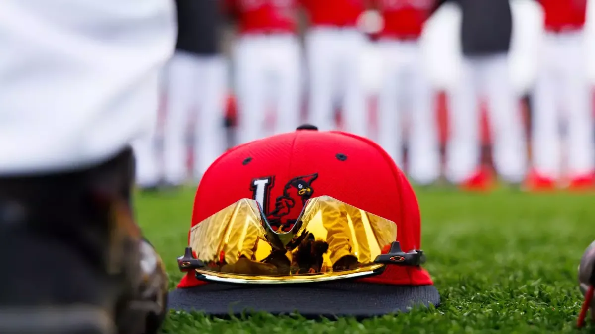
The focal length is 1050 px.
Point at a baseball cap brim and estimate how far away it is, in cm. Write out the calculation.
Position in the image: (303, 299)
Opposite edges: (170, 299), (439, 297)
Span in pixels = √((439 - 170)² + (299 - 297)²) = 269 px
Physical span ≈ 18.1 cm
Distance = focal length × physical span / span in pixels = 1050 × 18.1 / 269 = 70.7 cm
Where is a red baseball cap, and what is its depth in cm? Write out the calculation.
Position in the image: (325, 177)
Opposite edges: (194, 213), (418, 234)
Span in pixels = √((418 - 194)² + (234 - 213)²) = 225 px
Physical span ≈ 15.8 cm
Distance = focal length × physical span / span in pixels = 1050 × 15.8 / 225 = 73.7 cm
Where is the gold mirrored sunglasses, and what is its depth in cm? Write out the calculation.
Position in the image: (297, 248)
Opposite edges: (186, 248), (422, 251)
Span in pixels = √((422 - 186)² + (251 - 248)²) = 236 px
Physical span ≈ 16.0 cm
Distance = focal length × physical span / span in pixels = 1050 × 16.0 / 236 = 71.2 cm
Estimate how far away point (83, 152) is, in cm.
56.8
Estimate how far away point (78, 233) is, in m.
0.568
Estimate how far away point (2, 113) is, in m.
0.562
